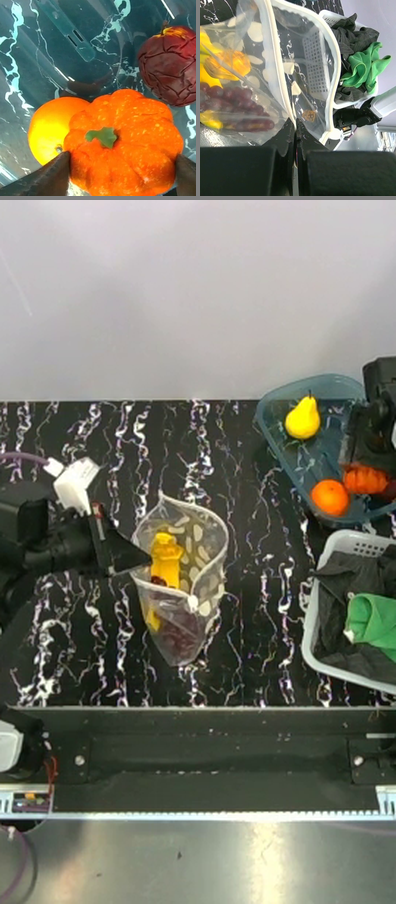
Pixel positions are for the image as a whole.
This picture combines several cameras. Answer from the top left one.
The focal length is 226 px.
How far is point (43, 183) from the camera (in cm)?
9.8
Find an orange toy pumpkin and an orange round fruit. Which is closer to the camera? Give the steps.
Orange toy pumpkin: pixel (123, 144), depth ≈ 13.4 cm
Orange round fruit: pixel (46, 127), depth ≈ 19.7 cm
Comparison: 13.4 < 19.7
Answer: orange toy pumpkin
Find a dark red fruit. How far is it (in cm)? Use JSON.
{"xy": [175, 63], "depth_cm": 17.1}
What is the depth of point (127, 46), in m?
0.24
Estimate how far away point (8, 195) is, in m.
0.08
